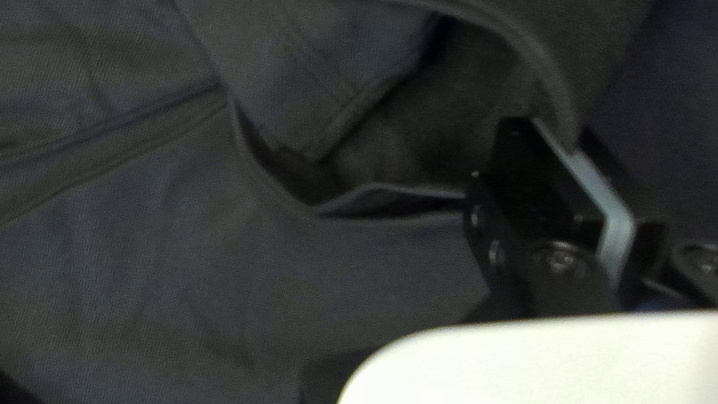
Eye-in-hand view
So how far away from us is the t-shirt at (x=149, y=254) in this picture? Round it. 9 inches.
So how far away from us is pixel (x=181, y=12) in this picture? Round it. 8 inches.
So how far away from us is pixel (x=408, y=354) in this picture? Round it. 3 inches.
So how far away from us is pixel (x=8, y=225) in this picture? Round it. 8 inches.
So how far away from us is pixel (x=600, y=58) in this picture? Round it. 7 inches.
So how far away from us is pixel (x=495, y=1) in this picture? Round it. 7 inches.
